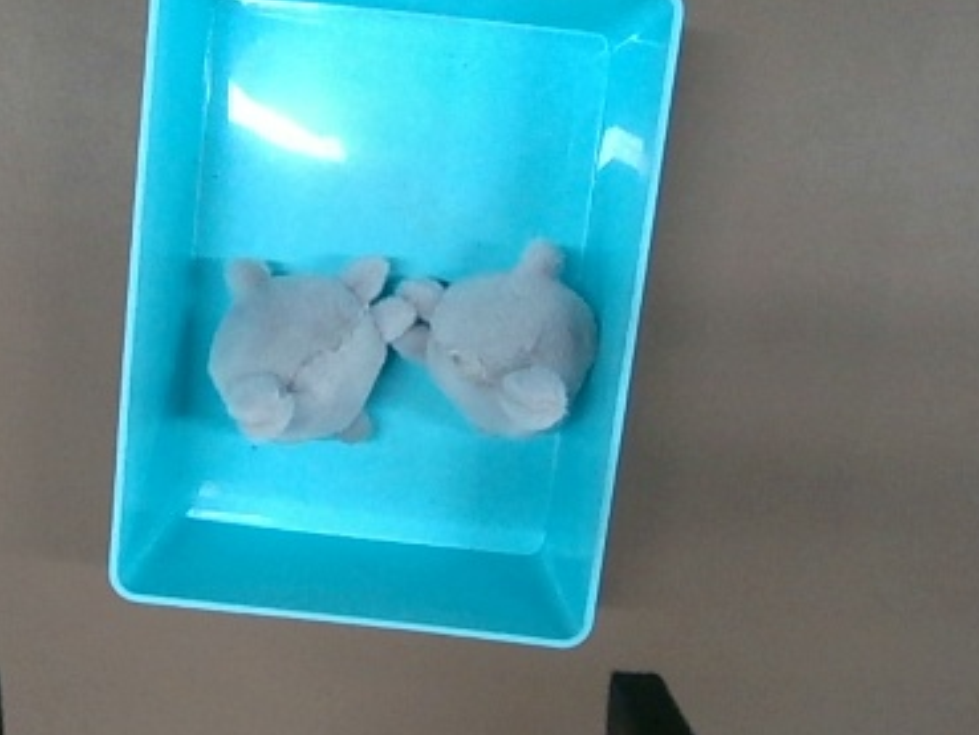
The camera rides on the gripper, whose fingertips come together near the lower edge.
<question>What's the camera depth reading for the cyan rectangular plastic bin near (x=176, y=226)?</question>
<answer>54.3 centimeters</answer>
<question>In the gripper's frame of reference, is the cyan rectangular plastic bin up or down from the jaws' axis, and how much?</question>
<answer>Up: 9.0 centimeters</answer>
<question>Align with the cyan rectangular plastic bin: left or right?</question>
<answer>Left</answer>
